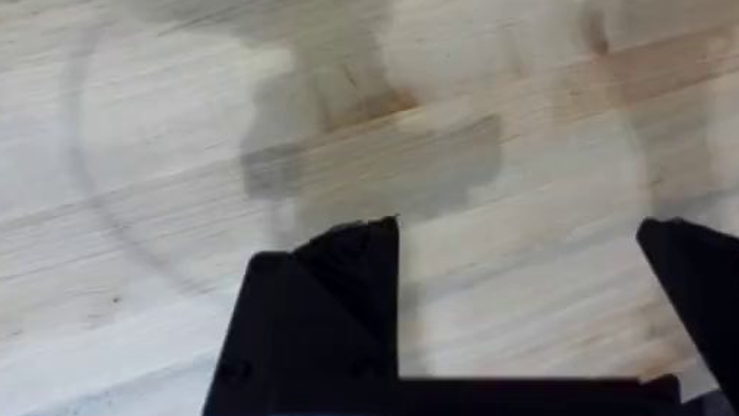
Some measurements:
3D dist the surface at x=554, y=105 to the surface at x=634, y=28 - 9.1 cm
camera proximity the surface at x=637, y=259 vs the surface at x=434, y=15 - The surface at x=434, y=15
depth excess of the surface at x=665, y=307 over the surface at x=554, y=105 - 6.9 cm
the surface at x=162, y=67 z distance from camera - 36.2 cm
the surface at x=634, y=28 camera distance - 41.5 cm
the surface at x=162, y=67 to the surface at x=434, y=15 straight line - 19.3 cm
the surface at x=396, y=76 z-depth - 39.1 cm
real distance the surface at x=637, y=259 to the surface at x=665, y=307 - 6.2 cm
